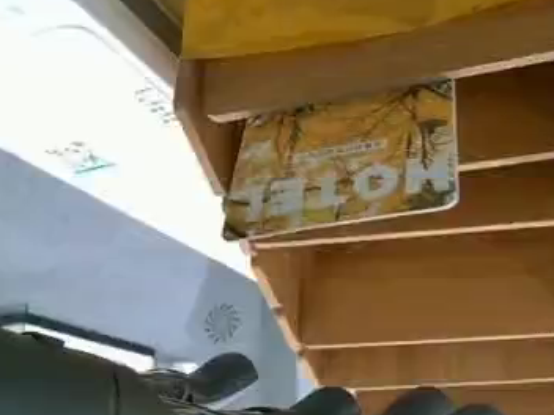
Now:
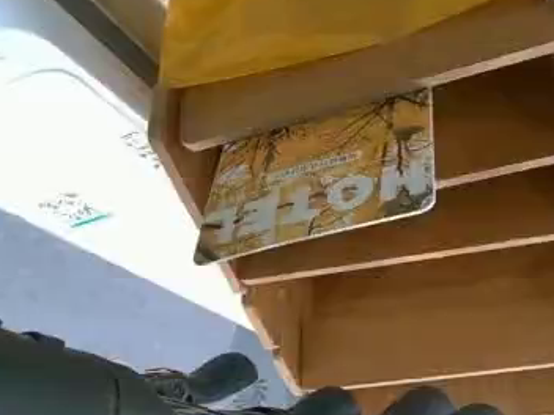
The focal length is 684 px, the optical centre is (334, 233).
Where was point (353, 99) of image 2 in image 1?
[378, 86]
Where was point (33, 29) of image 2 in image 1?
out of view
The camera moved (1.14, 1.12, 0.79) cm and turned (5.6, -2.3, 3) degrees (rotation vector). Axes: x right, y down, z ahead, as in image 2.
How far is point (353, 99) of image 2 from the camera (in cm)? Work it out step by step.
Match in image 1: (378, 86)
Lens distortion: small
Without the rotation = (378, 86) rotated by (-5.6, 2.3, -3) degrees = (399, 152)
Shift in y = 152 - 99 = 53 px
Pixels from centre = 152 - 233 = -81 px
Depth = (focal length * move down - pixels from centre * move ahead) / shift = (684 * 1.12 - (-81) * 0.79) / 53 = (766.08 - (-63.99)) / 53 = 830.07 / 53 = 15.7 cm
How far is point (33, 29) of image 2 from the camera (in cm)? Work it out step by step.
Match in image 1: out of view, so can't triangulate
Depth by eye ≈ 19.0 cm
